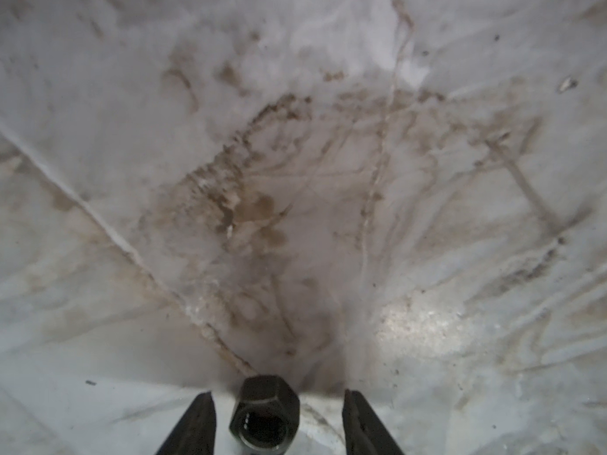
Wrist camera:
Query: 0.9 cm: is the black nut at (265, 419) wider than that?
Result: Yes.
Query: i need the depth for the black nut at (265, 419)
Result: 98 mm.
